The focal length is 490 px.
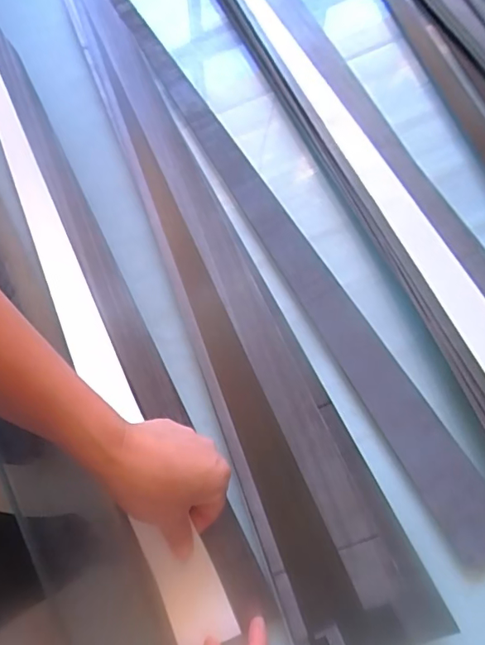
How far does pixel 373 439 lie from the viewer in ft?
1.444

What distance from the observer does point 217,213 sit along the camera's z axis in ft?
1.636

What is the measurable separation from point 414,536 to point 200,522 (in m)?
0.187

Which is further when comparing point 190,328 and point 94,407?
point 190,328

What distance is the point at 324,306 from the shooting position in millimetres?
470

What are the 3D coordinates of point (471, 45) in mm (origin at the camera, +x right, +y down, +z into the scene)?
(267, -322, 605)

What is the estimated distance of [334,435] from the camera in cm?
42.5

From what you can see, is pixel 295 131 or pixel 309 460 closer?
pixel 309 460

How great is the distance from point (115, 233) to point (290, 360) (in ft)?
0.704

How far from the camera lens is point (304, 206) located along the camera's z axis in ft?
1.683

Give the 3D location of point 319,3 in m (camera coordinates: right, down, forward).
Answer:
(0.100, -0.408, 0.671)

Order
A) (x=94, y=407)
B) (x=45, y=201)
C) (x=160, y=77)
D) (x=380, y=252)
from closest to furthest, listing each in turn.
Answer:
(x=94, y=407), (x=380, y=252), (x=160, y=77), (x=45, y=201)

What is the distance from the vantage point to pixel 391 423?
441mm

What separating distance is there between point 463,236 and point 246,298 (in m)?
0.216

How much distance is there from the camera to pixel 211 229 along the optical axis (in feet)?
1.615

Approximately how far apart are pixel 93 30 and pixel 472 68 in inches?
17.41

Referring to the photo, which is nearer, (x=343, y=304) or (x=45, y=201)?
(x=343, y=304)

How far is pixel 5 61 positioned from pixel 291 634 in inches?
24.85

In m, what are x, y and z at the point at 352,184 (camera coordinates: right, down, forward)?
(0.111, -0.137, 0.507)

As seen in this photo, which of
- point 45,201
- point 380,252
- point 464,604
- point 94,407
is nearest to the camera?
point 94,407

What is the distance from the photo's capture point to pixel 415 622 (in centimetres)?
37.7

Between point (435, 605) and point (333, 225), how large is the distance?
13.86 inches

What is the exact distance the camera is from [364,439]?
439mm
